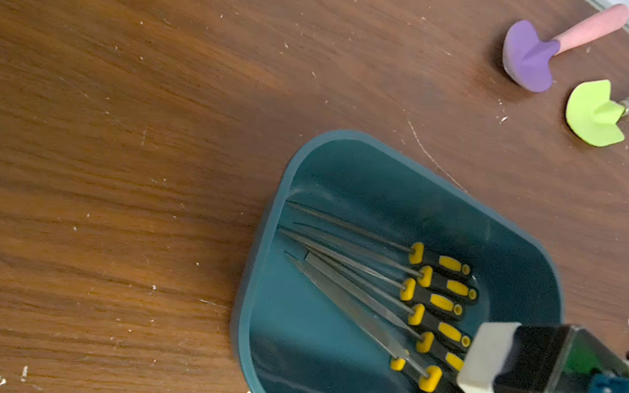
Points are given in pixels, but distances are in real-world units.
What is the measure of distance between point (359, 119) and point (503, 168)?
17.4cm

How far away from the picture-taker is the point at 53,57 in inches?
9.28

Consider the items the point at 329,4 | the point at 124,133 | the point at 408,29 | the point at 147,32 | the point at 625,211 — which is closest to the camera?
the point at 124,133

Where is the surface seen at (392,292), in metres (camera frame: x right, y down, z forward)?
(0.063, 0.075, 0.310)

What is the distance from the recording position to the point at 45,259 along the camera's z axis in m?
0.208

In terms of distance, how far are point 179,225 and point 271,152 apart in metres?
0.085

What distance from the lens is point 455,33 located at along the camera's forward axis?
0.419m

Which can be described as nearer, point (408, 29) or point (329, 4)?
point (329, 4)

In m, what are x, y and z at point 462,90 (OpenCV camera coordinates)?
(0.145, -0.095, 0.405)

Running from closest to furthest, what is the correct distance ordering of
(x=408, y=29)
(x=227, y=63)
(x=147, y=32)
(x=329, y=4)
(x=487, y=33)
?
(x=147, y=32)
(x=227, y=63)
(x=329, y=4)
(x=408, y=29)
(x=487, y=33)

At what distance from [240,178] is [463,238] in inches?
7.17

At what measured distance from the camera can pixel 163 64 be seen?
26.7cm

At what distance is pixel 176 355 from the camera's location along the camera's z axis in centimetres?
22.7

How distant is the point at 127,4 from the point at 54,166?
114 mm

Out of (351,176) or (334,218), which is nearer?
(351,176)

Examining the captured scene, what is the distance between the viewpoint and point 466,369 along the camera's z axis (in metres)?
0.156

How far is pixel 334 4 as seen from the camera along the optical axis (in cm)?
35.2

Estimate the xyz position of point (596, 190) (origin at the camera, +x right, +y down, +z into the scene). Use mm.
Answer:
(335, -3, 480)

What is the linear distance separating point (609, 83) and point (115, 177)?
1.877 ft

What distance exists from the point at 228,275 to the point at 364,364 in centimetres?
12.3

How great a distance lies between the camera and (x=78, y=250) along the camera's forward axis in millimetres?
217

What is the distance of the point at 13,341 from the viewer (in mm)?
192
